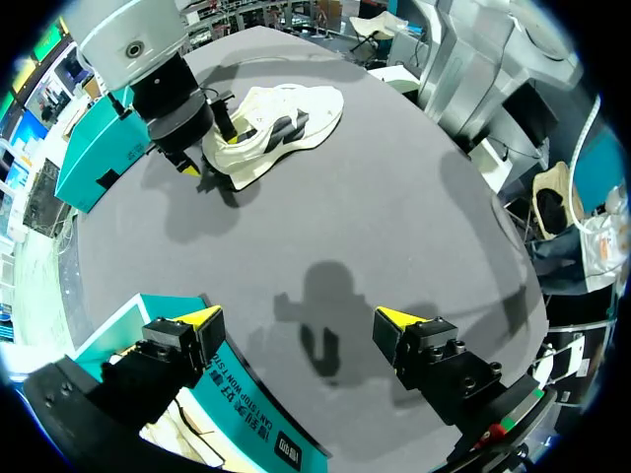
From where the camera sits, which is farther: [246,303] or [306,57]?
[306,57]

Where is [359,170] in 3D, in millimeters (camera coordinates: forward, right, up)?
(346, 89, 114)

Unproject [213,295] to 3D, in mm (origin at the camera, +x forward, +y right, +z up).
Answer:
(290, -147, -92)

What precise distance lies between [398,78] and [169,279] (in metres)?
1.209

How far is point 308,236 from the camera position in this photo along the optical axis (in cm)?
31.4

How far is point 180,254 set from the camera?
0.307m

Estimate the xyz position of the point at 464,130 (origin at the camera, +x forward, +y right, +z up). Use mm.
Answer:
(581, 628, 424)

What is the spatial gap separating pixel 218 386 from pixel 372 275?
258 mm

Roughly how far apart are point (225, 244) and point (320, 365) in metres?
0.235

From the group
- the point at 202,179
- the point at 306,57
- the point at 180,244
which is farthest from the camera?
the point at 306,57

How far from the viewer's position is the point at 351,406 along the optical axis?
239mm

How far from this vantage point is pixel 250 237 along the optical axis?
31.5cm

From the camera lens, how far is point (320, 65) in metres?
0.449

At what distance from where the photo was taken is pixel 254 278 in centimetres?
29.8

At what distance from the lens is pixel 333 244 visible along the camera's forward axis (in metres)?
0.311

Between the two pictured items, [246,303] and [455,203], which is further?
[455,203]

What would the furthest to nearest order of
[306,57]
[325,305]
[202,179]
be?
[306,57] > [202,179] > [325,305]

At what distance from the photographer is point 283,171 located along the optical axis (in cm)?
34.6

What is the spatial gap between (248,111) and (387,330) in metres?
0.344

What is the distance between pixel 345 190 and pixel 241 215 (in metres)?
0.175

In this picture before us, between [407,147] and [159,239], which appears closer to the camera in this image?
[159,239]

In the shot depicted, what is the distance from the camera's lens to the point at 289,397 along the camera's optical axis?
246 mm

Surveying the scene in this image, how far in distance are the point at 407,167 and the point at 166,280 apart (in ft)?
1.589
